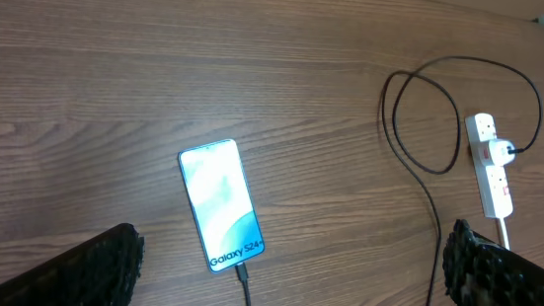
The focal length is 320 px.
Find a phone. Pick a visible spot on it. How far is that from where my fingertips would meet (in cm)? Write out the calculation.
Where the fingertips would meet: pixel (296, 242), depth ≈ 9.5 cm
Phone: pixel (213, 173), depth ≈ 41.8 cm
Ahead = object depth − fingertip depth = 41.8 − 9.5 = 32.3 cm
Right of the fingertips ≈ -11.0 cm
Down from the fingertips ≈ 2.4 cm
Total distance = √(ahead² + right² + down²) = √(32.3² + (-11.0)² + 2.4²) = 34.2 cm
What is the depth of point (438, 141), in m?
0.619
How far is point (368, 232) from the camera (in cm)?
51.2
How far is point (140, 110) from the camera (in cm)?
40.1
